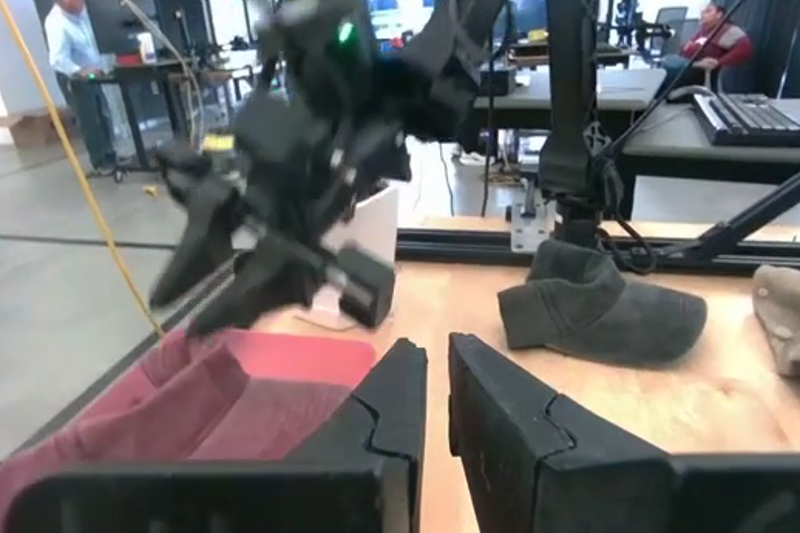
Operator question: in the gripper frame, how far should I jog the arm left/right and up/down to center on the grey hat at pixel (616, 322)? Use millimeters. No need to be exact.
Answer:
right: 210mm and down: 163mm
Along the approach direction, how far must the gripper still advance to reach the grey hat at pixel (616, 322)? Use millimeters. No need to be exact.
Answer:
around 331mm
